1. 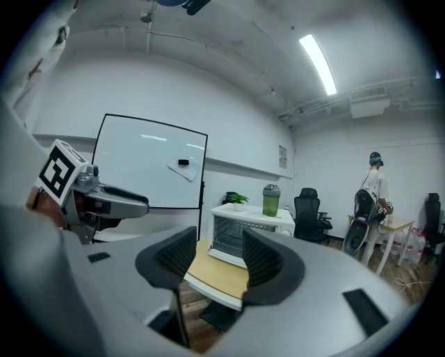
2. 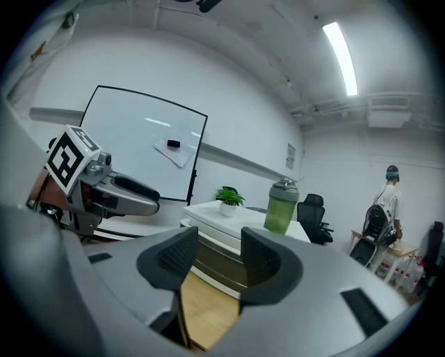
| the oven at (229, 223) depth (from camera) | 0.29 metres |
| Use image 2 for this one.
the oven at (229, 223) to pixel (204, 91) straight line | 1.49 metres |
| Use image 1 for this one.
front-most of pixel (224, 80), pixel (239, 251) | Pixel (239, 251) |
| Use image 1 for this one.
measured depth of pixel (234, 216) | 0.49 metres |
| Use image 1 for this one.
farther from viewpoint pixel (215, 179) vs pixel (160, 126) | Pixel (215, 179) |
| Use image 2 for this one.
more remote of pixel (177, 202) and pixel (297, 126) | Pixel (297, 126) |
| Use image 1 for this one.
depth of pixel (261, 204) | 2.23 metres |
